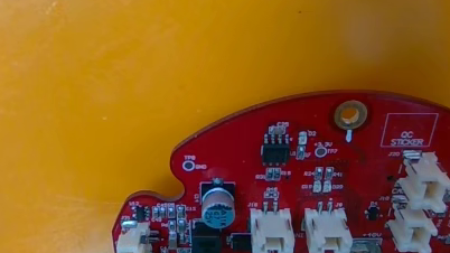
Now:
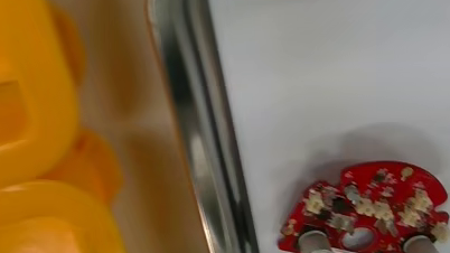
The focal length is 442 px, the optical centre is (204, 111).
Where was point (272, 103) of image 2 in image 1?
out of view
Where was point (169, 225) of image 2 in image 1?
out of view
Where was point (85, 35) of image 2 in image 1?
out of view
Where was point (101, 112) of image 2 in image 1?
out of view
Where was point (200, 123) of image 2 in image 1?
out of view
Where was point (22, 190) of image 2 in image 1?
out of view
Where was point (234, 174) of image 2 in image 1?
out of view
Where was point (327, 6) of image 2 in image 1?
out of view
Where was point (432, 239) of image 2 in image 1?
out of view
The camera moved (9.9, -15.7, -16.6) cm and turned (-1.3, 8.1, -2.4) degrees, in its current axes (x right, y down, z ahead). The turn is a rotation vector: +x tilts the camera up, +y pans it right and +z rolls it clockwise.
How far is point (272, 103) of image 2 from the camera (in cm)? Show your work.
Match in image 1: out of view, so can't triangulate
Estimated depth ~ 21.8 cm
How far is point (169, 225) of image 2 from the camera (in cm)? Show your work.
Match in image 1: out of view, so can't triangulate
Estimated depth ~ 24.0 cm
